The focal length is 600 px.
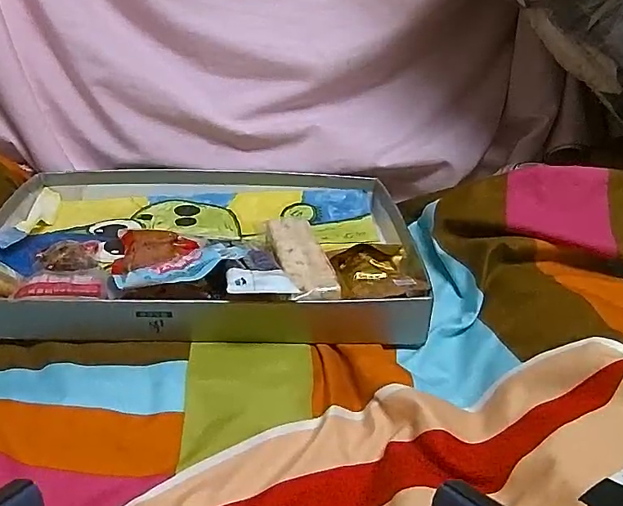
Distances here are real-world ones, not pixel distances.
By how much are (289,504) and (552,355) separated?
17.9 cm

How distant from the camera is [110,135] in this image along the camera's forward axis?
604 mm

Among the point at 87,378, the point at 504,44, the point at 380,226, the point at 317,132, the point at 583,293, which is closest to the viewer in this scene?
the point at 87,378

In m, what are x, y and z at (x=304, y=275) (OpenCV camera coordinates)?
(-0.005, 0.015, 0.418)

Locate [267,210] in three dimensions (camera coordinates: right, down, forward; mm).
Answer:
(-42, -41, 586)

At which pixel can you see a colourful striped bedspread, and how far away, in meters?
(315,426), 0.341 meters

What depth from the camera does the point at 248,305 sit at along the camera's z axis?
1.243ft

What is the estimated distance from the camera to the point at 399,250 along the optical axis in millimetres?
471

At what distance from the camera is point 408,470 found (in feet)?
1.01

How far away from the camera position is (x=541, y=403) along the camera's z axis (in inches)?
12.76

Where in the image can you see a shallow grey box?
(185, 328)

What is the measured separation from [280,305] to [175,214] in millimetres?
234

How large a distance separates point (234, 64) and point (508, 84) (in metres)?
0.32

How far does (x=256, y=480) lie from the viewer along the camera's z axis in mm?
316

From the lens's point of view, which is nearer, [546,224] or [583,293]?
[583,293]

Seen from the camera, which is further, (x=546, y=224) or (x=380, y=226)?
(x=380, y=226)

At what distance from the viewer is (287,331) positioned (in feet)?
1.29

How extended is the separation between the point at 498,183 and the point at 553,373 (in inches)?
7.91

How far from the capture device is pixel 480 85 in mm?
673
